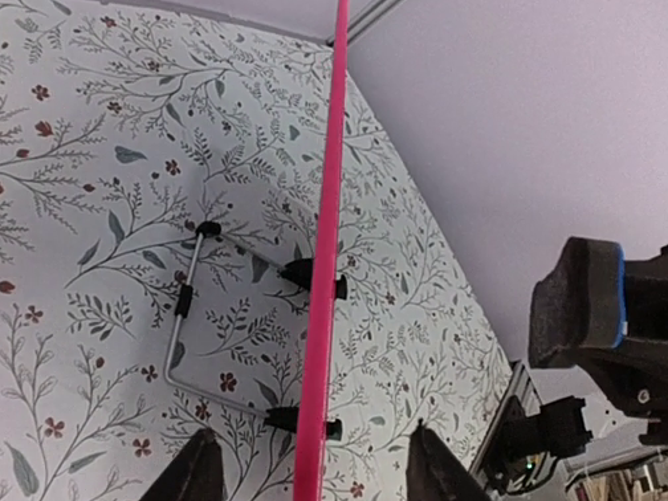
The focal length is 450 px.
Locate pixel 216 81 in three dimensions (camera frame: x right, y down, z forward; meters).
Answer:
(-0.140, -0.201, 0.500)

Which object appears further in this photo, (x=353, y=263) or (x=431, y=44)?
(x=431, y=44)

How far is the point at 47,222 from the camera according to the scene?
0.282 m

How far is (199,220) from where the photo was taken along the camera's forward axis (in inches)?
15.60

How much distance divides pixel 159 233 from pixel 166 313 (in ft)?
0.228

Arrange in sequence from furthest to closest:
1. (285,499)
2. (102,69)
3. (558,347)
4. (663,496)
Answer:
(663,496), (102,69), (285,499), (558,347)

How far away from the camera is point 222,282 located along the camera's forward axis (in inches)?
15.19

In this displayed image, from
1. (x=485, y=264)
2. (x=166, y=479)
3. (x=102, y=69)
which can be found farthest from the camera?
(x=485, y=264)

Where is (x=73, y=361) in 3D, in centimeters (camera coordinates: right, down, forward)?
(-17.1, 7.6, 26.0)

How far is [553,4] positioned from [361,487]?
2.501 ft

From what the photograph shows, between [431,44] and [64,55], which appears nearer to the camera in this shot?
[64,55]

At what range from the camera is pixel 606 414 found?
1.699 feet

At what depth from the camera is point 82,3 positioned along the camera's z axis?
0.382 metres

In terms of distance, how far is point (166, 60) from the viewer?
0.449 m

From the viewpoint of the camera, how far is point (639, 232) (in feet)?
2.086

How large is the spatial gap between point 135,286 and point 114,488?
15.0 cm

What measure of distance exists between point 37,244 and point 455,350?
0.557m

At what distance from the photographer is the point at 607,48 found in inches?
23.48

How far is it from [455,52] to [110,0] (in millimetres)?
585

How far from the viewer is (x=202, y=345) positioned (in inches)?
13.48

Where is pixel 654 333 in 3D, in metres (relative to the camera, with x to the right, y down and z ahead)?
(0.159, 0.044, 0.185)

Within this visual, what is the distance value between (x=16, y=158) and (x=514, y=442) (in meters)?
0.703
